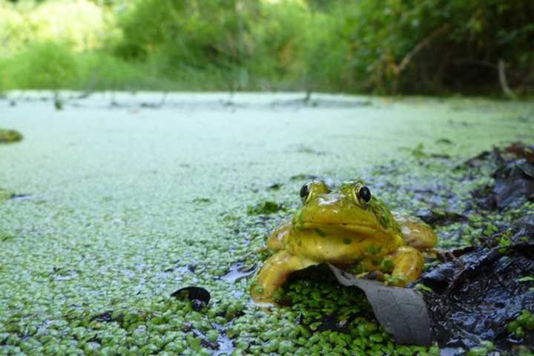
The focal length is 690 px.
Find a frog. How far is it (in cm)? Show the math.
Pixel: (345, 239)
Edges: (268, 246), (432, 230)
Size in pixels = √((432 − 268)² + (246 − 230)²) = 165 px
Real size ≈ 7.0 cm
Distance from the camera = focal length × real size / size in pixels = 690 × 7.0 / 165 = 29.3 cm
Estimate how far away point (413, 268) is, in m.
0.291
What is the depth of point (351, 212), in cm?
27.8
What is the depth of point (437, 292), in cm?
28.4
